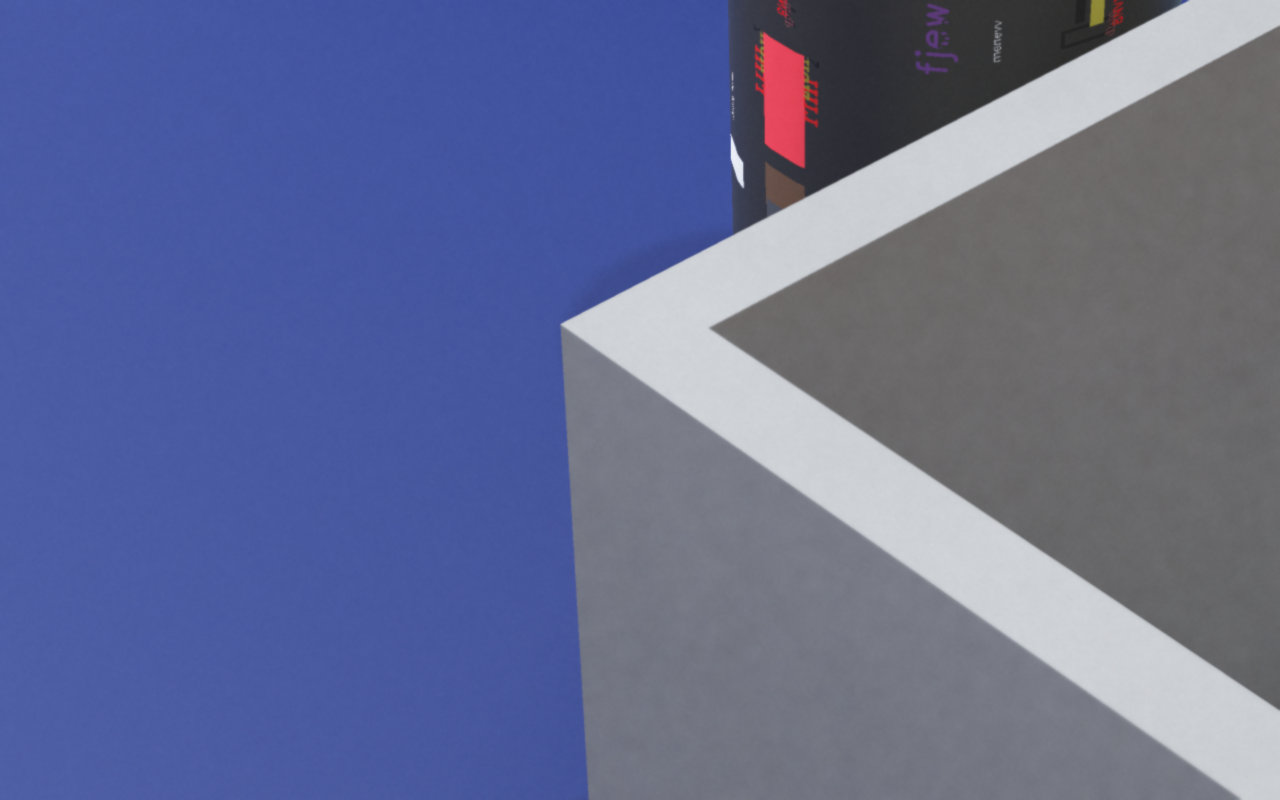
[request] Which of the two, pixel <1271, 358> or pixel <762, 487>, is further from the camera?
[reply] Pixel <1271, 358>
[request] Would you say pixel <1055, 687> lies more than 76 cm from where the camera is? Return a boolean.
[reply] False
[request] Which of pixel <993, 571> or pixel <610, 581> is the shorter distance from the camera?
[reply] Pixel <993, 571>
